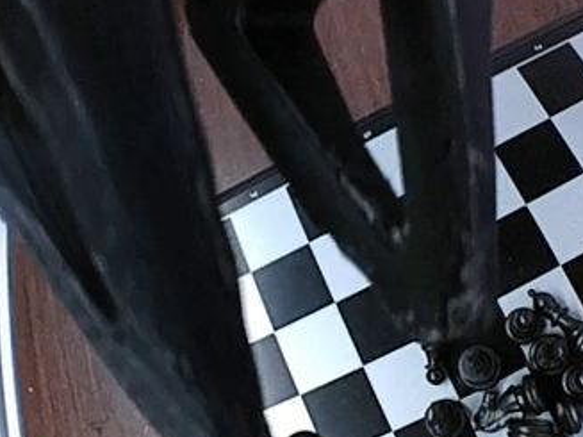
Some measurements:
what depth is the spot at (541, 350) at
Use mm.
Approximately 230 mm.
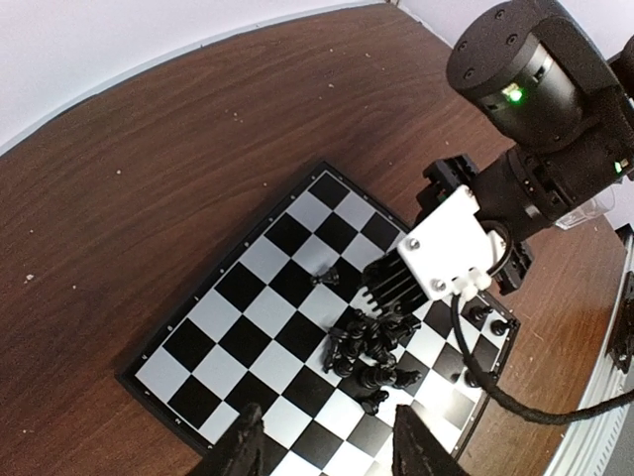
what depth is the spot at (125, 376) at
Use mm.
Approximately 213 mm.
